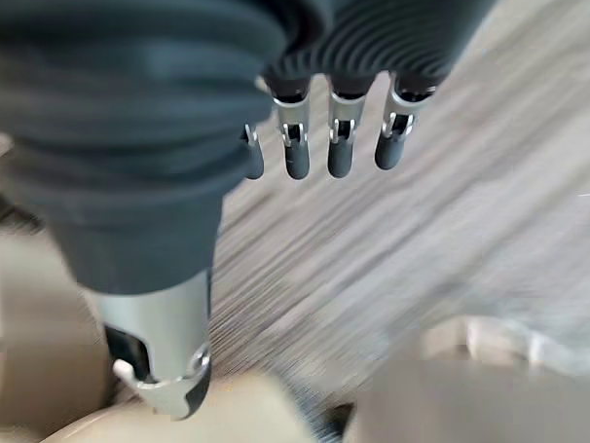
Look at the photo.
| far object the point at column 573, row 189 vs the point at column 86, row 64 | point at column 573, row 189 |
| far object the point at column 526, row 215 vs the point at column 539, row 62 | point at column 539, row 62 |
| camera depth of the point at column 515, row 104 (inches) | 25.7 |
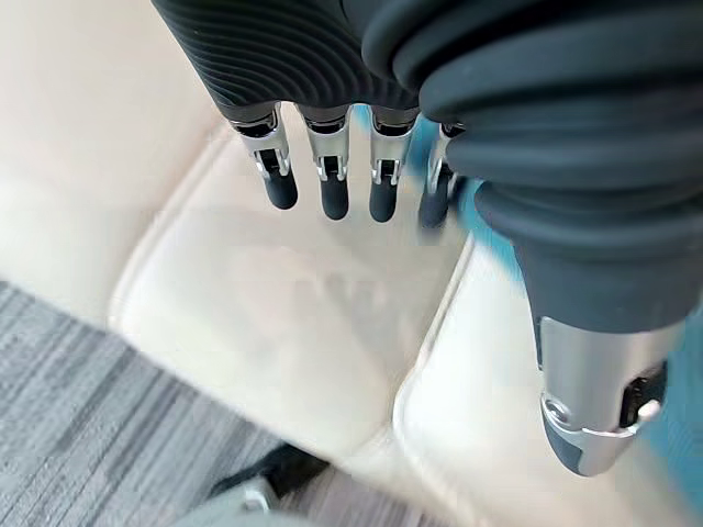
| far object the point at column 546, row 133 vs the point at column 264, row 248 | point at column 264, row 248 |
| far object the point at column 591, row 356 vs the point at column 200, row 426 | point at column 200, row 426 |
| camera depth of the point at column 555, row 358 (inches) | 2.8 |
